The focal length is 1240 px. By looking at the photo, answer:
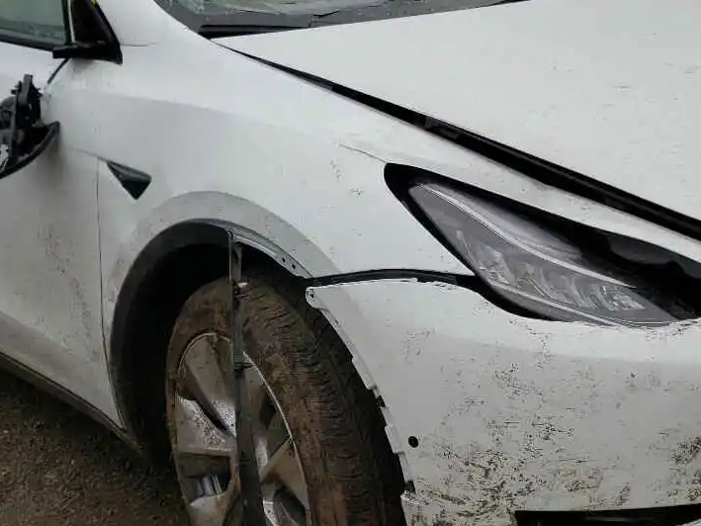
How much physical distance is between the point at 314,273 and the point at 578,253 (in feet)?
1.47

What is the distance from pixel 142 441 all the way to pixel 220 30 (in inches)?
36.7

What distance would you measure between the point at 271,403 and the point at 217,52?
0.72 meters

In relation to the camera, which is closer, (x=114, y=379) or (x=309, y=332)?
(x=309, y=332)

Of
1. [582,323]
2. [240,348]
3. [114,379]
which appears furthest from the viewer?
[114,379]

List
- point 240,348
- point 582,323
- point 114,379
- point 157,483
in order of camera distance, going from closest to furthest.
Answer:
point 582,323 < point 240,348 < point 114,379 < point 157,483

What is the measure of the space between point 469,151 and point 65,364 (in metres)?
1.24

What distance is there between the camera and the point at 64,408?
3732mm

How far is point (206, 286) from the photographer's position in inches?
96.9

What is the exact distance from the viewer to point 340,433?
2.14 m

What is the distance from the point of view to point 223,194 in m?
2.31

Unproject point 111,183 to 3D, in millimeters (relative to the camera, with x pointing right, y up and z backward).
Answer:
(-508, 169, -2619)

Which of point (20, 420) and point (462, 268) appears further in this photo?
point (20, 420)

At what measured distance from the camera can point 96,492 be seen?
3238 mm

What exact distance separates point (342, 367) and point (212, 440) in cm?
48

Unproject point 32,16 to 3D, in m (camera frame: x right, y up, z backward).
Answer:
(-0.77, 0.59, -2.96)

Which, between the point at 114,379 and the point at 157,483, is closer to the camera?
the point at 114,379

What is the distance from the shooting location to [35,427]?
3.63 metres

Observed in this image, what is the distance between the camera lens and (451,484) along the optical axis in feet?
6.61

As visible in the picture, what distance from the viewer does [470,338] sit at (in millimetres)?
1958

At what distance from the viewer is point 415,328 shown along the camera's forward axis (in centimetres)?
200

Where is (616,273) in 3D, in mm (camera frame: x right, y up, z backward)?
(435, -16, -2029)

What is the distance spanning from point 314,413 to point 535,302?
0.44 m
